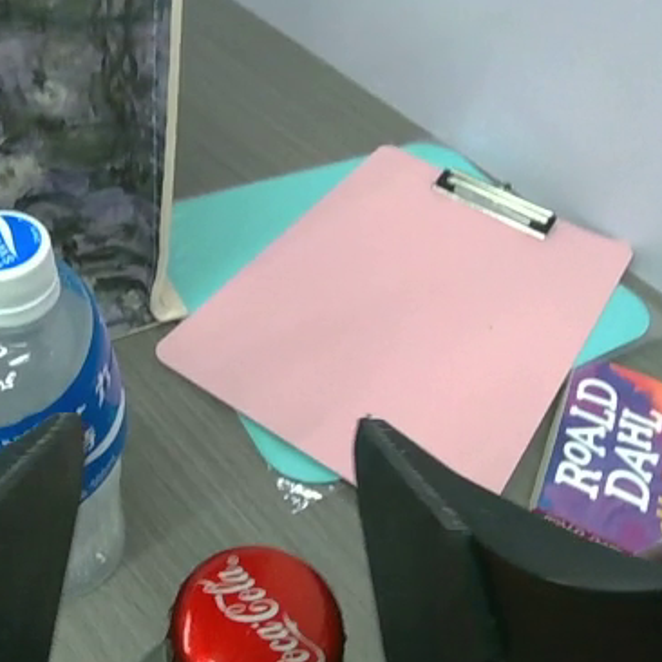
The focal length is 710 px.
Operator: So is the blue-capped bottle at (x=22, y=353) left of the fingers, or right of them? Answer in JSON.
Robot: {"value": "left"}
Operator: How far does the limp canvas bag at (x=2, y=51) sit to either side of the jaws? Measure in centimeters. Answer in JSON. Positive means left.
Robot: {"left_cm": 9.9}
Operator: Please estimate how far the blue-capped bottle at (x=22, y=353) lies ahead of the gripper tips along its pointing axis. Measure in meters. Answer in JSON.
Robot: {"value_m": 0.056}
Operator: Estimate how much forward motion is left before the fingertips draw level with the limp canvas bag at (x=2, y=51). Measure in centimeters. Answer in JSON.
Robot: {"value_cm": 22.2}
